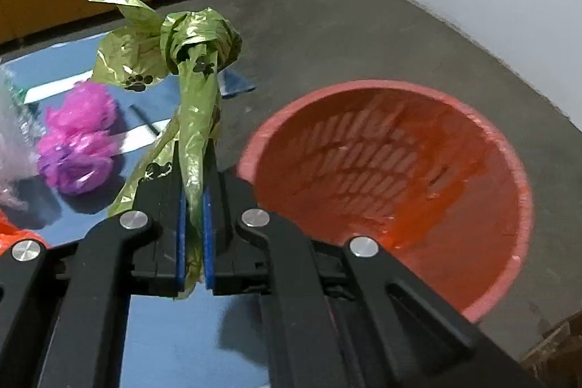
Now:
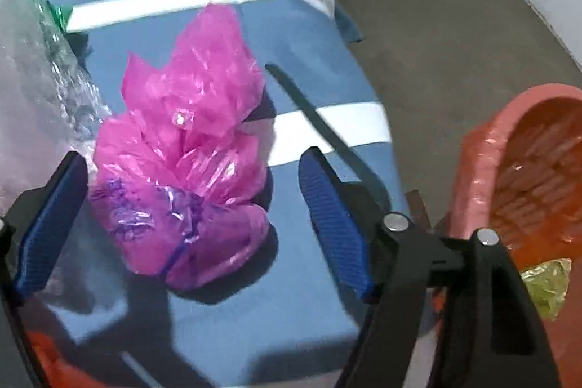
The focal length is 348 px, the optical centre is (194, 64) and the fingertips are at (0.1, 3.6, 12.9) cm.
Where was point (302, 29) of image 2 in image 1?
[158, 86]
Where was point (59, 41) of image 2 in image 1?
[22, 106]
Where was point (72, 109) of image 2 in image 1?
[31, 138]
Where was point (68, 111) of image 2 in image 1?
[29, 139]
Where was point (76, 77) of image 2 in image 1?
[32, 123]
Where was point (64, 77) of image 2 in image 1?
[26, 123]
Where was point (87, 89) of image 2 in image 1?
[39, 128]
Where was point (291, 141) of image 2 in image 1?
[136, 140]
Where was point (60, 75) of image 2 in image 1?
[24, 122]
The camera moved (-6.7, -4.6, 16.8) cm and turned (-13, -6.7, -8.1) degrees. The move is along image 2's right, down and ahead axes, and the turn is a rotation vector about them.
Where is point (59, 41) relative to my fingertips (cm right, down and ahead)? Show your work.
Same point in image 1: (22, 106)
Lens distortion: too large to triangulate
Estimated depth ≈ 19.6 cm
Right of the camera ≈ -8.1 cm
Down from the camera ≈ -1.3 cm
From the fingertips = (right, down, depth) - fingertips = (-8.1, -1.3, 19.6) - (0.1, 3.6, 12.9) = (-8.2, -4.9, 6.7) cm
Between the fingers? no
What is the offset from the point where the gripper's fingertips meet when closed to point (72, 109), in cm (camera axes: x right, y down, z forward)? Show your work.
Same point in image 1: (31, 138)
Lens distortion: too large to triangulate
Estimated depth ≈ 17.1 cm
Right of the camera ≈ -6.3 cm
Down from the camera ≈ 2.4 cm
From the fingertips = (right, down, depth) - fingertips = (-6.3, 2.4, 17.1) - (0.1, 3.6, 12.9) = (-6.4, -1.2, 4.2) cm
Between the fingers? no
